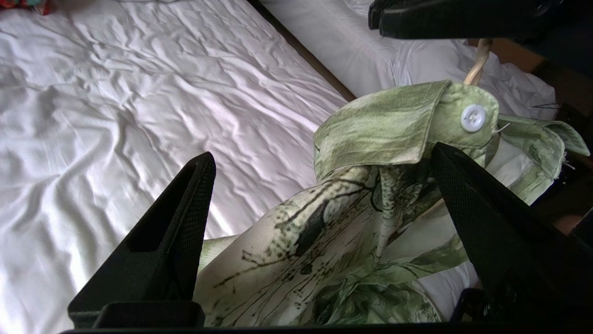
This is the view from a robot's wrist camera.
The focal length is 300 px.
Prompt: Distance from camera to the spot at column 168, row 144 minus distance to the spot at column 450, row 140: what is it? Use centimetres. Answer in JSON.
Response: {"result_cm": 38.2}

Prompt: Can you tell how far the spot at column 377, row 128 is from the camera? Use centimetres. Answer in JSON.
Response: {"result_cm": 14.5}

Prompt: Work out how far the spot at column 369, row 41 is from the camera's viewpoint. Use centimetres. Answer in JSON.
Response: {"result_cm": 139.5}

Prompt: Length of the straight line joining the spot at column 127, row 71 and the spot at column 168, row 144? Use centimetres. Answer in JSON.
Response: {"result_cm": 20.3}

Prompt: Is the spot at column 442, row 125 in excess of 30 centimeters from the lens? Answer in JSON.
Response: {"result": false}

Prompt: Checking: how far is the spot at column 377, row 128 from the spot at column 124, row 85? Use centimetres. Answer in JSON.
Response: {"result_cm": 57.9}

